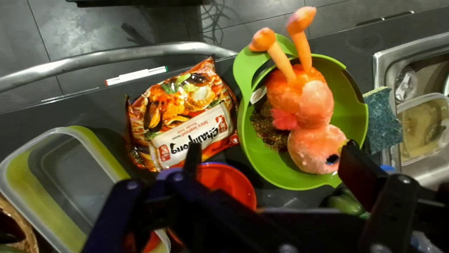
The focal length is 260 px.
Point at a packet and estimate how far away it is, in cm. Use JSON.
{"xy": [183, 112], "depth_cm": 35.3}
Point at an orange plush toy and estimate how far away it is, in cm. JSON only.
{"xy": [300, 97], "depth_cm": 32.0}
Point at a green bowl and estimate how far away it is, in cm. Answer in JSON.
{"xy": [273, 164], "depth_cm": 40.2}
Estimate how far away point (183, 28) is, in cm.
113.7
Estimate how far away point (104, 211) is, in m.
0.09
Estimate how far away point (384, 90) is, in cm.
43.7
